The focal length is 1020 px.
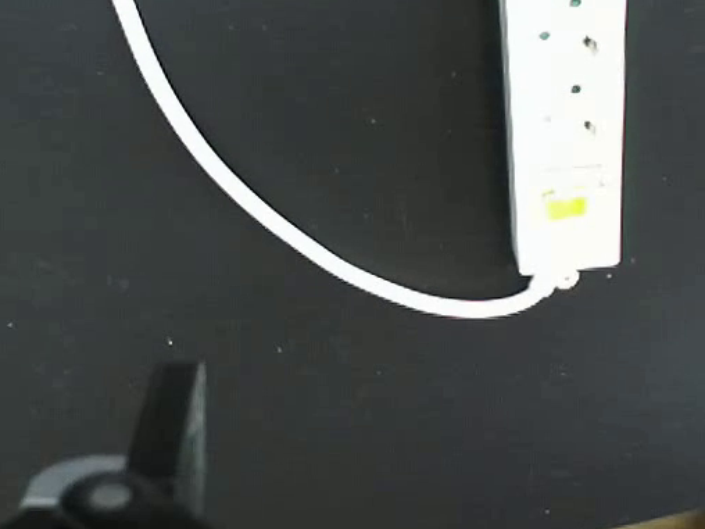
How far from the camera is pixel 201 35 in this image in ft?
1.60

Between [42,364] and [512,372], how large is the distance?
28.5 centimetres

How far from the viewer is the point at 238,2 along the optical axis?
0.48m

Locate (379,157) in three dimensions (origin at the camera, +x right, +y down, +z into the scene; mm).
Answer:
(13, -55, 528)

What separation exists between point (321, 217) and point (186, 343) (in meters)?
0.12

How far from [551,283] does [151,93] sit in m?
0.23

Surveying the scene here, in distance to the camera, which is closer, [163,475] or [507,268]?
[163,475]

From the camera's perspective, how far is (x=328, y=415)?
63.4 cm

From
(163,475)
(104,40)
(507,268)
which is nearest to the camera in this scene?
(163,475)

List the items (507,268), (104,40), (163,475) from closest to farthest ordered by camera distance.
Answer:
(163,475)
(104,40)
(507,268)

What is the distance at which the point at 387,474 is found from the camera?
0.66 metres

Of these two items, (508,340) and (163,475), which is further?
(508,340)

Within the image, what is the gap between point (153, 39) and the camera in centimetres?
48.9

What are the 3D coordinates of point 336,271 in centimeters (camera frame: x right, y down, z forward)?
(-0.9, 0.4, 56.4)

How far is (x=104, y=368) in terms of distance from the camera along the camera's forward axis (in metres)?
0.61

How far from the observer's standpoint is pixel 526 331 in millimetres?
593

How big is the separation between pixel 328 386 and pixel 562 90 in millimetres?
239

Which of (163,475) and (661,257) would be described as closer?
(163,475)

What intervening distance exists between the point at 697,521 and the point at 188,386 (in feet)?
5.88

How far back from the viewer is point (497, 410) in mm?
629

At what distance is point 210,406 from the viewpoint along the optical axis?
631 millimetres

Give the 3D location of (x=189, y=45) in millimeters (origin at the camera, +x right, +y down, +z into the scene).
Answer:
(-79, -106, 490)

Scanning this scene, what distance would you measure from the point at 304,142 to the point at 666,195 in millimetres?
190
